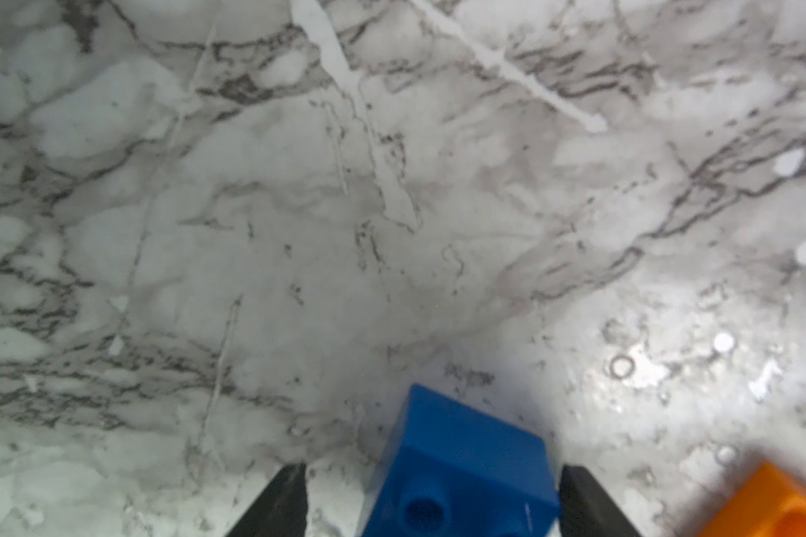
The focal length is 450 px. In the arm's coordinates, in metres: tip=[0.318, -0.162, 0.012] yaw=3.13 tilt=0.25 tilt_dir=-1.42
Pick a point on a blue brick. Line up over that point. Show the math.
Blue brick: pixel (452, 509)
Spot straight below the gripper: (425, 488)
Error right in the image ≈ 0.005 m
Error up in the image ≈ 0.013 m, after correcting for the viewing angle (in raw pixels, the point is below the landing spot)
Image right, in the arm's axes = (cos(yaw), sin(yaw)) = (cos(3.13), sin(3.13)) = (-1.000, 0.012)
Image up, in the arm's axes = (-sin(yaw), cos(yaw)) = (-0.012, -1.000)
Move = error right * image right + error up * image up = 0.005 * (-1.000, 0.012) + 0.013 * (-0.012, -1.000) = (-0.005, -0.013) m
Goal = tip + move = (0.318, -0.162) + (-0.005, -0.013) = (0.313, -0.175) m
Length of the move = sqrt((-0.005)^2 + (-0.013)^2) = 0.014 m
Lined up before the move (within 0.02 m)? 0.014 < 0.02, so yes
